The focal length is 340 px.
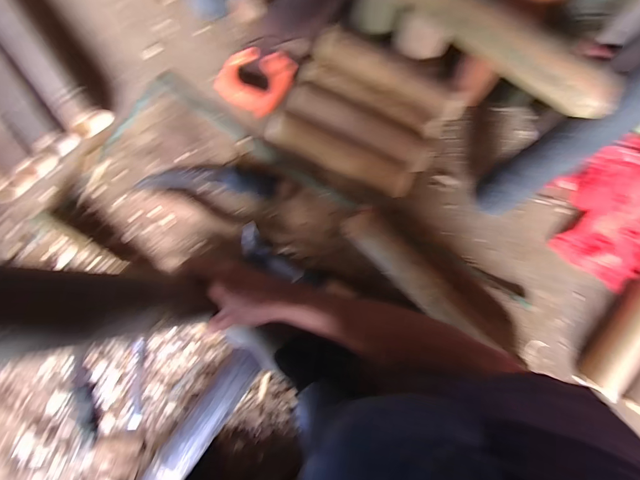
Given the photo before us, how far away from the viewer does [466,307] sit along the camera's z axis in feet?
1.98

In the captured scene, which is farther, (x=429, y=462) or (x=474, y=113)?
(x=474, y=113)

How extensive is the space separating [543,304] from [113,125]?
88.0 cm

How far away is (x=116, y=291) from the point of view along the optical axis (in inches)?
11.76

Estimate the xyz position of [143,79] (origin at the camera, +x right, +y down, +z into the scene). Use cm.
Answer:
(-33.3, -30.3, 64.3)

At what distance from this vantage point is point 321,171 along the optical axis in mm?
645

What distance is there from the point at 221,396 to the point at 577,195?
731 millimetres

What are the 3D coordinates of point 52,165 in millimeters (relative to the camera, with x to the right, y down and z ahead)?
(-494, -139, 632)

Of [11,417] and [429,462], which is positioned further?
[11,417]

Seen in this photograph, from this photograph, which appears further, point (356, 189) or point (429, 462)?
point (356, 189)

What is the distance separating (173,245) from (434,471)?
57.0 cm

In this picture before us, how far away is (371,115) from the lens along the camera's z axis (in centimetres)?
62.4

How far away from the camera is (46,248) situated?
0.64 meters

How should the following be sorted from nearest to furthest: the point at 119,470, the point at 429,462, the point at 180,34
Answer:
the point at 429,462, the point at 119,470, the point at 180,34

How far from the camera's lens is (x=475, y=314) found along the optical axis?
600 millimetres

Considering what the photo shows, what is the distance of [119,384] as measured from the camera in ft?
2.03

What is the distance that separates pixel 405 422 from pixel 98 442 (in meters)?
0.63

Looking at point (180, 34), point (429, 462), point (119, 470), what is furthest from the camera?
point (180, 34)

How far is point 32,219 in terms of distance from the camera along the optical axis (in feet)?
2.10

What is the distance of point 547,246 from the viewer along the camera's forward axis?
0.65 m

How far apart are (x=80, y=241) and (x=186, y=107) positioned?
12.46 inches

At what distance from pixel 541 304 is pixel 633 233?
0.20 metres

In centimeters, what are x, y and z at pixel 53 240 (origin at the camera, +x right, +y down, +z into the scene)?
(-49.5, 0.1, 63.6)
